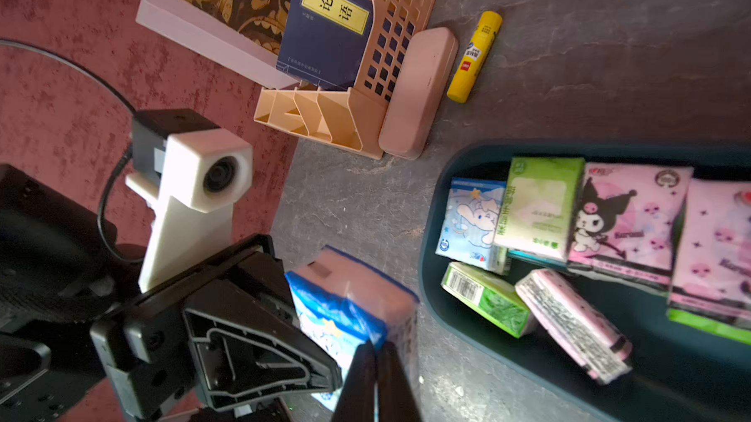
### If a sensor reports each object's distance from the lens in meters, which reading would be lower, the yellow tube at (490, 20) or the pink pack at (632, 197)?
the pink pack

### Which of the blue pocket tissue pack at (474, 196) or the pink pack at (632, 197) does not have the other one to its left, from the camera's view?
the blue pocket tissue pack

### Which vertical rule-of-thirds line is the yellow tube at (490, 20) farther from: left or right?
left

### If you edit the photo so the pink pack at (632, 197) and the blue pocket tissue pack at (474, 196) trade places, would the blue pocket tissue pack at (474, 196) then be on the left or right of the pink pack at (632, 197)?
right

### If this photo were rotated 180 degrees, which would then sit nearer the bottom edge, the pink pack at (632, 197) or the yellow tube at (490, 20)?
the yellow tube

